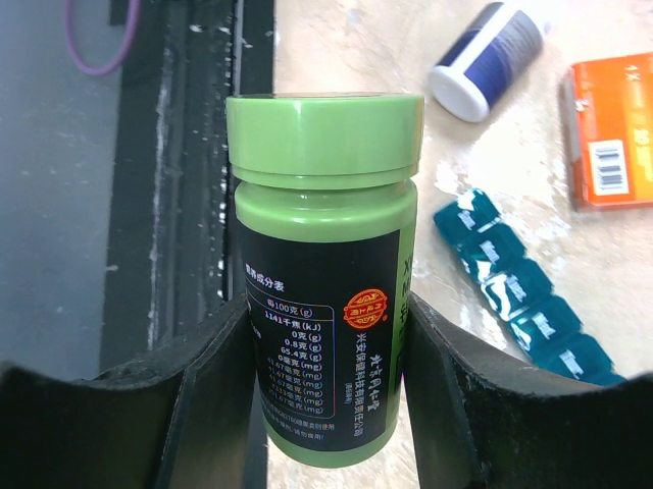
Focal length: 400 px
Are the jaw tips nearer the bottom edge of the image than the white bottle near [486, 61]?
Yes.

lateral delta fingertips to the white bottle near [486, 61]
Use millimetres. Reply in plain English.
Taken left-right from the claw, the white bottle near [486, 61] is located 99 mm to the right.

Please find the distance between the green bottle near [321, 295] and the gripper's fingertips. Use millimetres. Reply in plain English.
The green bottle near [321, 295] is located 53 mm from the end effector's fingertips.

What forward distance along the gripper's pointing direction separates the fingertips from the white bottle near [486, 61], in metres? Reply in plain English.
The axial distance from the jaws to the white bottle near [486, 61] is 0.176 m.

